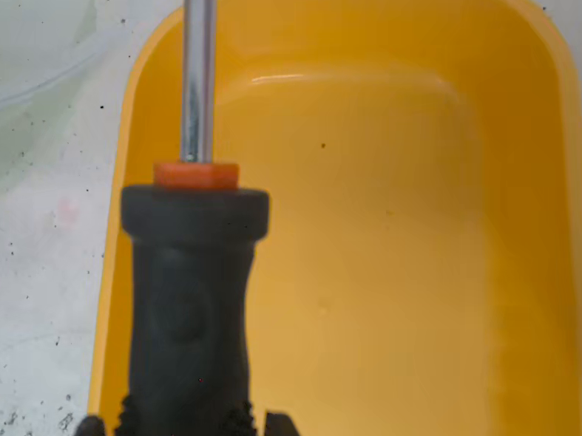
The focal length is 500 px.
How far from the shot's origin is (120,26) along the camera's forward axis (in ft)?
0.911

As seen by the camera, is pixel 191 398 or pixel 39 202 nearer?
pixel 191 398

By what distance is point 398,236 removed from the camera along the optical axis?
24.3cm

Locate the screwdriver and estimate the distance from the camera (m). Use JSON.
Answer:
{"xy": [193, 290], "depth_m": 0.076}

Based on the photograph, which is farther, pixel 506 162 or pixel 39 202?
pixel 39 202

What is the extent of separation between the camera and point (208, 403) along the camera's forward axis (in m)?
0.077

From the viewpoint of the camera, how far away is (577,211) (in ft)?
0.574

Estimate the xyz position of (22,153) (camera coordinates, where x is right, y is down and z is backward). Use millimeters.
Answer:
(-165, -36, -278)

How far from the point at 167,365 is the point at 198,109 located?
1.56 inches

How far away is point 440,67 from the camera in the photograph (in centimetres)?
23.6

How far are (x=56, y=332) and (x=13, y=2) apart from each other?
20.3cm

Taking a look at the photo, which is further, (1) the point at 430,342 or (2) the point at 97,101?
(2) the point at 97,101

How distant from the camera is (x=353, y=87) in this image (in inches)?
9.87

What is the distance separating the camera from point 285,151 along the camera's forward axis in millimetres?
253

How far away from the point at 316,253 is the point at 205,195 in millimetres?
173

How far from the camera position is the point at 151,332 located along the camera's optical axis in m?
0.077

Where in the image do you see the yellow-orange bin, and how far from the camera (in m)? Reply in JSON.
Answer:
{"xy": [566, 228], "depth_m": 0.177}

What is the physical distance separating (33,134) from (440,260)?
232 mm

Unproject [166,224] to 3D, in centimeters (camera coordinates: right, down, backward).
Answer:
(-1.9, 0.1, -7.5)
